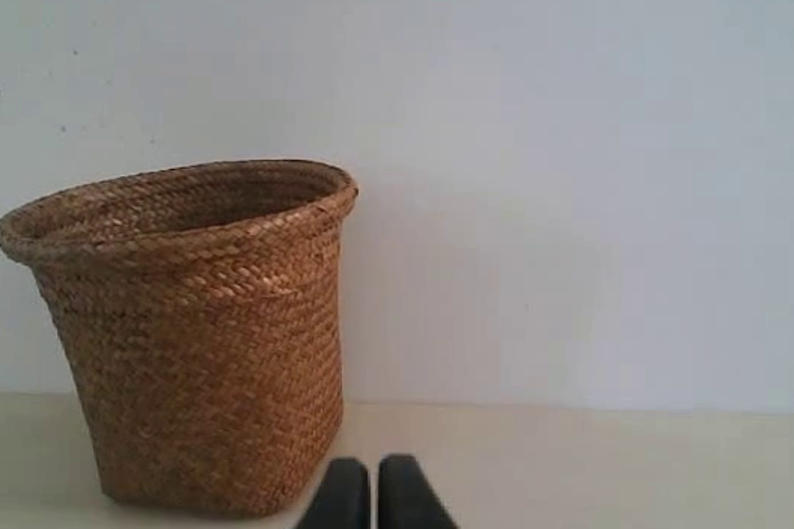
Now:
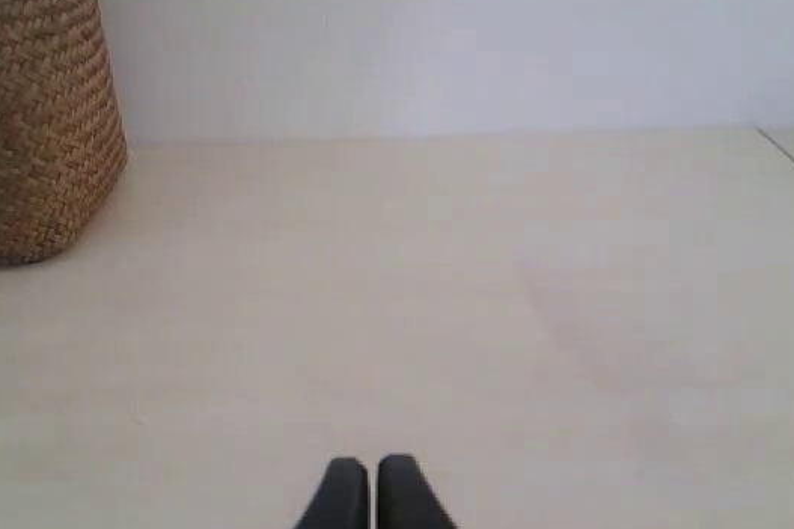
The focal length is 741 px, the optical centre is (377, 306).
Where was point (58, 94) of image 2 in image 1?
[301, 376]
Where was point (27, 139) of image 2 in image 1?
[273, 414]
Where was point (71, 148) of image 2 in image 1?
[304, 419]
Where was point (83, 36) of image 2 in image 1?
[325, 328]
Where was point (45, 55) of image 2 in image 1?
[297, 347]
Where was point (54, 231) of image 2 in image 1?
[281, 491]
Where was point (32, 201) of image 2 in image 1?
[268, 464]
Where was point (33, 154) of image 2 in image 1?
[275, 426]
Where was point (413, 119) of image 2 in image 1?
[608, 392]
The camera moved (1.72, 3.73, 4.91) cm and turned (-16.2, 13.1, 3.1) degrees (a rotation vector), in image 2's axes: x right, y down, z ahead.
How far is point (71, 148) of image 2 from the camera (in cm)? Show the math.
In image 1: (304, 419)
Lens distortion: small
Corrected for the turn = (304, 419) rotated by (16.2, -13.1, -3.1) degrees = (126, 216)
Parallax in y = 216 − 148 = 68 px
Pixels from centre = 216 − 306 = -90 px
Depth = (focal length × move down − pixels from centre × move ahead) ÷ parallax = (741 × 3.73 − (-90) × 4.91) ÷ 68 = (2763.93 − (-441.9)) ÷ 68 = 3205.83 ÷ 68 = 47.1 cm
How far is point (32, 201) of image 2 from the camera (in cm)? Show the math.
In image 1: (268, 464)
Lens distortion: small
Corrected for the turn = (268, 464) rotated by (16.2, -13.1, -3.1) degrees = (93, 265)
Parallax in y = 265 − 201 = 64 px
Pixels from centre = 265 − 306 = -41 px
Depth = (focal length × move down − pixels from centre × move ahead) ÷ parallax = (741 × 3.73 − (-41) × 4.91) ÷ 64 = (2763.93 − (-201.31)) ÷ 64 = 2965.24 ÷ 64 = 46.3 cm
